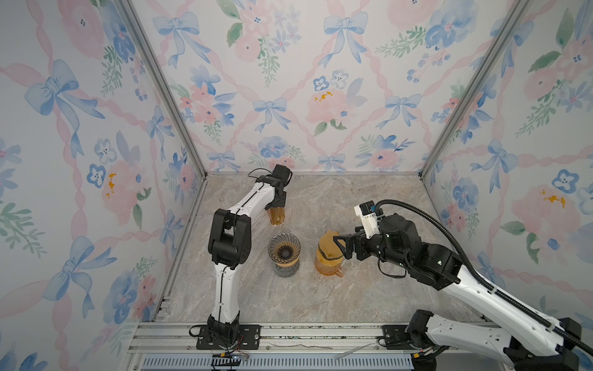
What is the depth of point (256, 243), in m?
0.979
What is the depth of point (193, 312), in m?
0.809
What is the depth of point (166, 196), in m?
0.917
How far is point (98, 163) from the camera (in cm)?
60.7
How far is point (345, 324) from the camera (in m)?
0.790
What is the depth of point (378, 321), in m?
0.795
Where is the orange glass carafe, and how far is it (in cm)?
(330, 270), 90.0 cm
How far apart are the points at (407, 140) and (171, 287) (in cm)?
122.4
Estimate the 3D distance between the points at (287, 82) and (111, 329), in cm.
100.9
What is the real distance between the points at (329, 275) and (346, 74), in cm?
78.7
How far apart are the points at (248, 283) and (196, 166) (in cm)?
67.8
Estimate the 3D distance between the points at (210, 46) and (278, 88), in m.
0.275
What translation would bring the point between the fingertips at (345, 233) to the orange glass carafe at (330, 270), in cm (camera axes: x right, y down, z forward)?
-1.9, 17.6, 20.5
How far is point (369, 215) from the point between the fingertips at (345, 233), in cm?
13.2
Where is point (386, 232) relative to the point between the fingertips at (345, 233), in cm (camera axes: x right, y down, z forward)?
5.0, -3.1, -19.6
